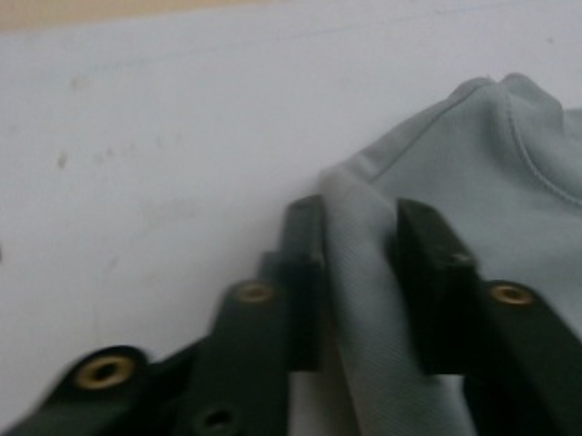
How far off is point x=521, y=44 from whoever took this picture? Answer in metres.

0.164 m.

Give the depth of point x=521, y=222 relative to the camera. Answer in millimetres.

97 mm.

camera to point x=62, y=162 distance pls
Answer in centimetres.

12.5 cm.

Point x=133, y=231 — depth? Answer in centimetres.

11.4 cm.

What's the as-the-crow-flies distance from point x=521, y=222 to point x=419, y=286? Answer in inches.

1.6 in.

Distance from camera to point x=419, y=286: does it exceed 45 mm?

Yep.

